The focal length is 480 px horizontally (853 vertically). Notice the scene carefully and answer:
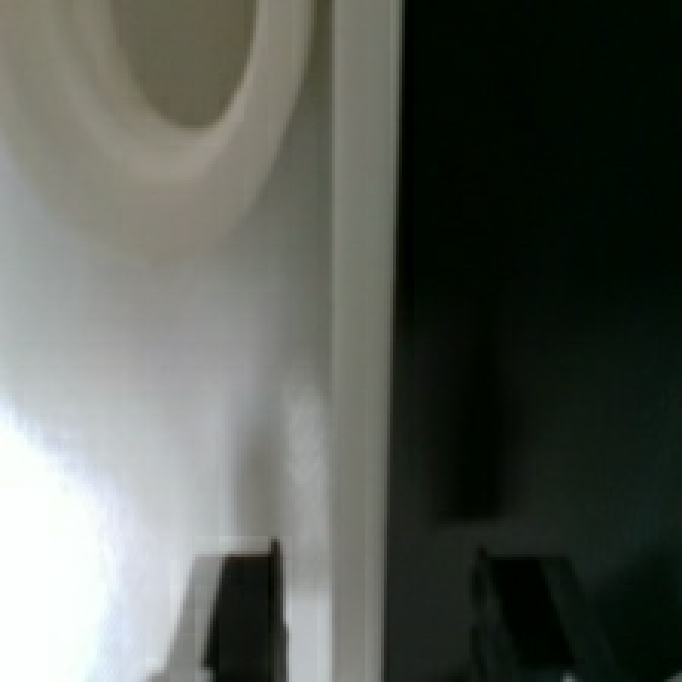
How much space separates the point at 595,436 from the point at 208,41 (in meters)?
0.079

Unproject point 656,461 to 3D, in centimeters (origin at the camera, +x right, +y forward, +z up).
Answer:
(6.0, 9.3, -1.4)

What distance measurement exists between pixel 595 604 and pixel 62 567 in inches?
4.21

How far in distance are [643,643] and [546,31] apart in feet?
0.248

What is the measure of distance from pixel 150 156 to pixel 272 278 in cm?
2.5

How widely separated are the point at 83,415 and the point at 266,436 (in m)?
0.033

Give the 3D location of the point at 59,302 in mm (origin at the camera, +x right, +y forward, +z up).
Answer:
(-49, 83, 3)

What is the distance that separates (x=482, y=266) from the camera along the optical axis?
0.084m

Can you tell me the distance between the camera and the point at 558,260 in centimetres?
8.4

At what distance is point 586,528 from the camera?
9.5cm

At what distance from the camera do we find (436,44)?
2.99 inches

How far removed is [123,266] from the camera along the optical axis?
0.082m

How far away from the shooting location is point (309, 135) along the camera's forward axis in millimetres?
79

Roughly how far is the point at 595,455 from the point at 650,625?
0.092ft

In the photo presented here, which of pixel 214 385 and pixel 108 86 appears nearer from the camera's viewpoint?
pixel 108 86

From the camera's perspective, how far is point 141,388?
3.42 inches

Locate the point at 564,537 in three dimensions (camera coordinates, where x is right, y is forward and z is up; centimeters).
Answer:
(4.3, 9.6, -2.2)

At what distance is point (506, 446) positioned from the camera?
91 millimetres

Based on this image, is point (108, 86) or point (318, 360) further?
point (318, 360)

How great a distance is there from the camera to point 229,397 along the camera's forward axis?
3.46 inches

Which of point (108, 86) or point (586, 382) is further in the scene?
point (586, 382)
